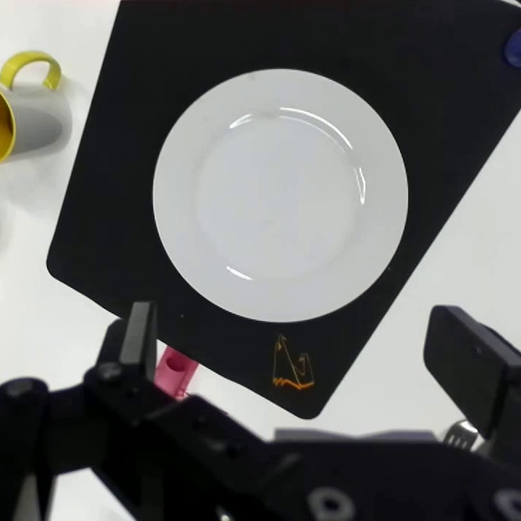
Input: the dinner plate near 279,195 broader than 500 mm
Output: No
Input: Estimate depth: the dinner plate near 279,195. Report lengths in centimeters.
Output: It's 48.1 cm away.
